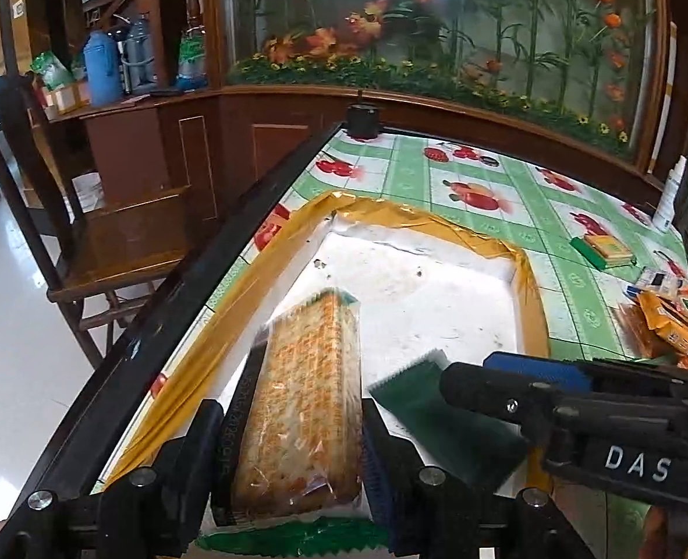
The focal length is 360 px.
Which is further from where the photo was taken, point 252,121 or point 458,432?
point 252,121

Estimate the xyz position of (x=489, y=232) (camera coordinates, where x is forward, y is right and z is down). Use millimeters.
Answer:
(373, 162, -54)

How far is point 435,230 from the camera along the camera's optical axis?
0.30 meters

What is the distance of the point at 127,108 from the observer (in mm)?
1093

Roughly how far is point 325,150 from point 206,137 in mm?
1009

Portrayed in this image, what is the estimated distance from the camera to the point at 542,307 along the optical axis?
0.22 meters

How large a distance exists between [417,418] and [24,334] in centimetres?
162.7

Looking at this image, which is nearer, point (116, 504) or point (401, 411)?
point (116, 504)

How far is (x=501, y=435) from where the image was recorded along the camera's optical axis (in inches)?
6.71

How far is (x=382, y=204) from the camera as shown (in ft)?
0.99

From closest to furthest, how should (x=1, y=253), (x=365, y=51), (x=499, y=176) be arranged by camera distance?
(x=499, y=176), (x=365, y=51), (x=1, y=253)

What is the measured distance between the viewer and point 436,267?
0.30m

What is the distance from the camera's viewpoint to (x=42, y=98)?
1100mm

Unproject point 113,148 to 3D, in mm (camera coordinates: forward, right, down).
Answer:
(1209, -931, -581)

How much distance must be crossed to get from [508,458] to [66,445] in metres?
0.25

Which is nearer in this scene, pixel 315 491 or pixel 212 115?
pixel 315 491

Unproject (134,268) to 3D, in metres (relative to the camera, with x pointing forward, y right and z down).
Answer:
(0.690, -0.454, -0.033)

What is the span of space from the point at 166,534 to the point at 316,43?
139.7cm

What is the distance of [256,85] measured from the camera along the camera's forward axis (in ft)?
3.93

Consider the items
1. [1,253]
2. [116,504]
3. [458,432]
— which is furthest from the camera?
[1,253]

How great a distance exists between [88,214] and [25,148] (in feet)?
1.22

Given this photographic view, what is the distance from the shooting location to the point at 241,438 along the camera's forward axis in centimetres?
9.2

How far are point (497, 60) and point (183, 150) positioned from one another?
127.6cm
